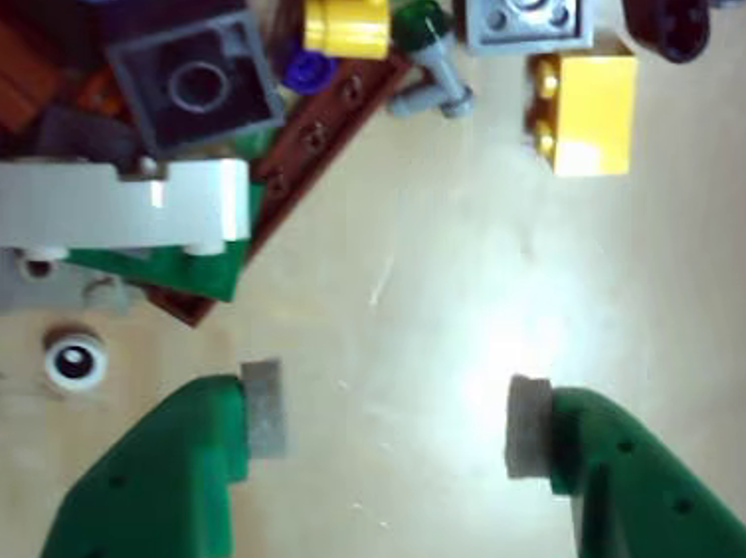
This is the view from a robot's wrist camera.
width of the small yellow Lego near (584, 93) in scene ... 0.6 inches.
